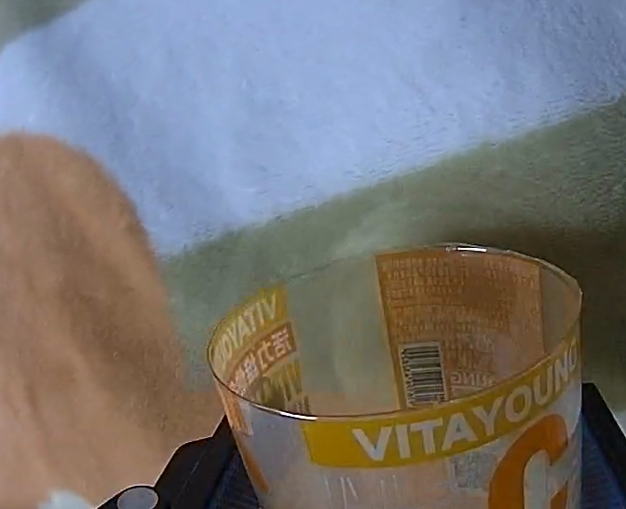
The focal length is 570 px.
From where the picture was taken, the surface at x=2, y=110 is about 16cm away.
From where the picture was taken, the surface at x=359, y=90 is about 13cm away.
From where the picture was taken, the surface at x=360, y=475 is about 8cm away.
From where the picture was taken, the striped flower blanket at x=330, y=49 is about 13cm away.
